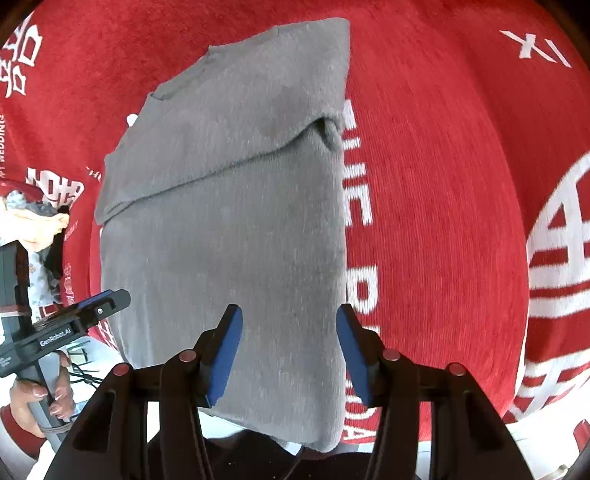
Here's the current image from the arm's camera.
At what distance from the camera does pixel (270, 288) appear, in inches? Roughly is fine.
6 in.
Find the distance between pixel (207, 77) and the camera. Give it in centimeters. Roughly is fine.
It's roughly 23 cm from the lens.
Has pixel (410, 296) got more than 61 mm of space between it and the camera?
yes
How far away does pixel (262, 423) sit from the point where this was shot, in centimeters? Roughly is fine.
About 16 cm from the camera.
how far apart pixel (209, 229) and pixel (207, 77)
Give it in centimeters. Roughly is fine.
approx 21 cm
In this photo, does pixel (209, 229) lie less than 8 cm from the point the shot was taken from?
no
